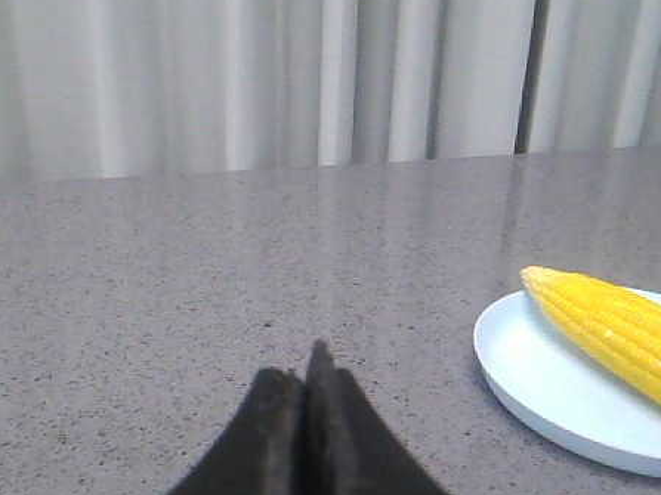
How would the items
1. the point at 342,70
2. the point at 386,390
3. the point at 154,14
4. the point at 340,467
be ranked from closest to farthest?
the point at 340,467 → the point at 386,390 → the point at 154,14 → the point at 342,70

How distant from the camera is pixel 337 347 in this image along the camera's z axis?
467mm

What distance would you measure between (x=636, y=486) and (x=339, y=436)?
31.9 centimetres

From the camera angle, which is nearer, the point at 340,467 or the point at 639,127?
the point at 340,467

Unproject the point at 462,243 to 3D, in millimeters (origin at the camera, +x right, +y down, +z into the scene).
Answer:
(113, -4, 630)

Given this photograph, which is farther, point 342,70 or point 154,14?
point 342,70

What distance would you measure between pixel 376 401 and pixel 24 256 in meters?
0.330

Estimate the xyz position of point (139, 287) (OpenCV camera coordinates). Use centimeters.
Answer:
(-14.2, 3.0, 53.6)

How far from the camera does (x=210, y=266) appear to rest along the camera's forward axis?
1.882 ft

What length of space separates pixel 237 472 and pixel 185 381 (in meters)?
0.356

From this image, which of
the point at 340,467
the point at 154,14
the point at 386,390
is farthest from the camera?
the point at 154,14

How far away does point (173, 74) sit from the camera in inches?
30.31

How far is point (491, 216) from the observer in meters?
0.690

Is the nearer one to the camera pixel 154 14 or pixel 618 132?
pixel 154 14

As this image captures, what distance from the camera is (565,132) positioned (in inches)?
36.09

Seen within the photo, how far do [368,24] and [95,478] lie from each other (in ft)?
1.934

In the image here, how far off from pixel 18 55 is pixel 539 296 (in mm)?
552

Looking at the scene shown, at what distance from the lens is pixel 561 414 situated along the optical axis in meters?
0.406

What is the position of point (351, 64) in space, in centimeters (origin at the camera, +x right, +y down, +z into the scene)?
(2.2, -20.0, 79.7)

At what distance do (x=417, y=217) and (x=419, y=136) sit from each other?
202 millimetres

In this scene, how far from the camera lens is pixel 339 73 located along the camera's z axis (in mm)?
788

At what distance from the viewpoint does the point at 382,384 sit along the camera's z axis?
43.1cm

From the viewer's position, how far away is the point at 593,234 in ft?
2.148
